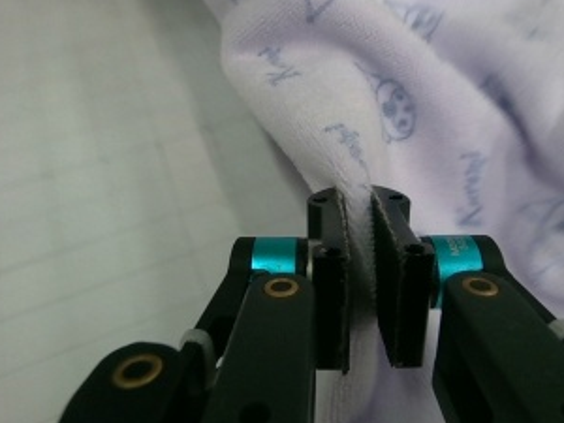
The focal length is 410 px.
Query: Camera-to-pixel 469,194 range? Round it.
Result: It's about 14 centimetres away.
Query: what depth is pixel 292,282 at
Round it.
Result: Somewhere near 7 centimetres.
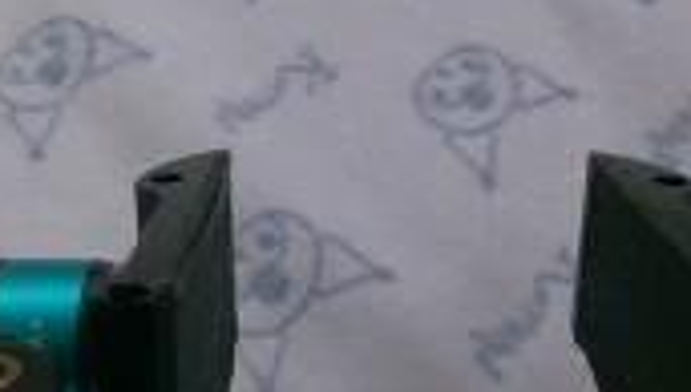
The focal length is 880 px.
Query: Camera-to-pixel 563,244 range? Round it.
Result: It's about 15 centimetres away.
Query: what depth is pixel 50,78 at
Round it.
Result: Somewhere near 16 centimetres.
